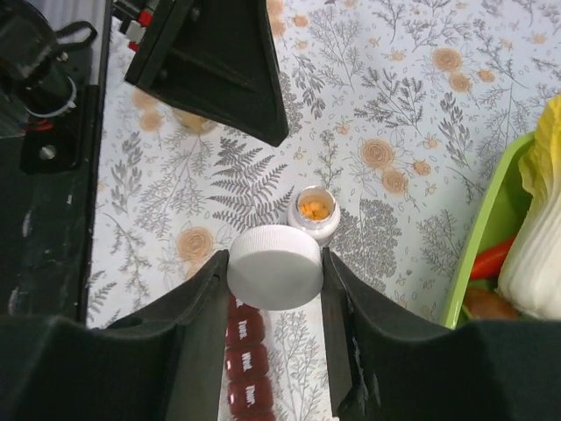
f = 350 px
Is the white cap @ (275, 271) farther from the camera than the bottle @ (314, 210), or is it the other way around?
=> It's the bottle.
